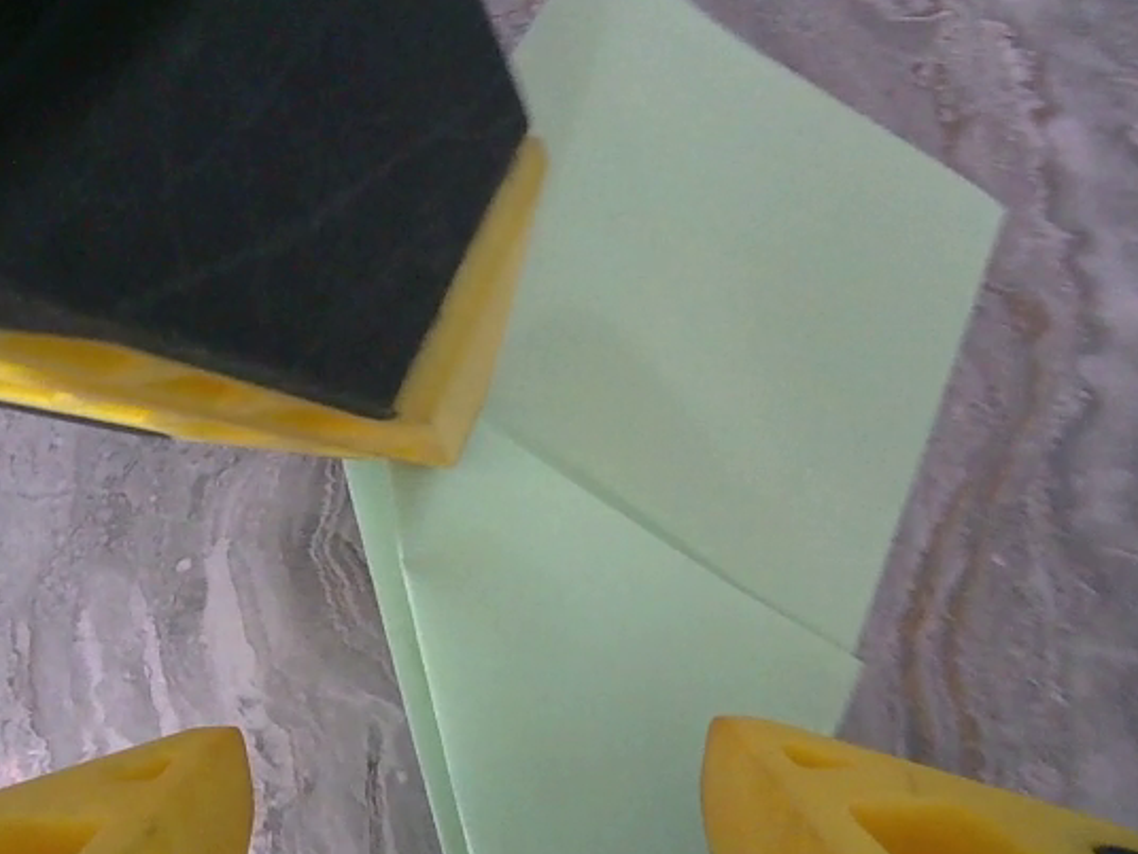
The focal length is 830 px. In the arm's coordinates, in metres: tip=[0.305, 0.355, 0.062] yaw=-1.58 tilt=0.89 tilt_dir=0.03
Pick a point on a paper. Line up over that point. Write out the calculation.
Paper: pixel (648, 549)
Spot straight below the gripper: (493, 786)
Offset right in the image ≈ 0.028 m
Offset up in the image ≈ 0.037 m
Image right, in the arm's axes = (cos(yaw), sin(yaw)) = (cos(-1.58), sin(-1.58)) = (-0.009, -1.000)
Image up, in the arm's axes = (-sin(yaw), cos(yaw)) = (1.000, -0.009)
Move = offset right × image right + offset up × image up = 0.028 × (-0.009, -1.000) + 0.037 × (1.000, -0.009) = (0.037, -0.028) m
Target = tip + move = (0.305, 0.355) + (0.037, -0.028) = (0.342, 0.327) m
Length of the move = √(0.037² + (-0.028)²) = 0.046 m
Already lined up (within 0.02 m)? 0.046 ≥ 0.02, so no
